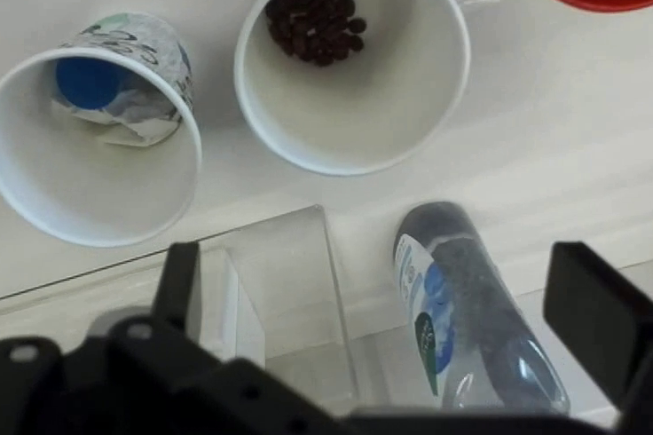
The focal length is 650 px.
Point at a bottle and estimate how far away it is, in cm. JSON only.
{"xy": [485, 363], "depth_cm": 29.5}
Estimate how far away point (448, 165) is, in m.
0.393
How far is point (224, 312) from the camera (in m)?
0.374
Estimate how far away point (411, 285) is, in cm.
38.2
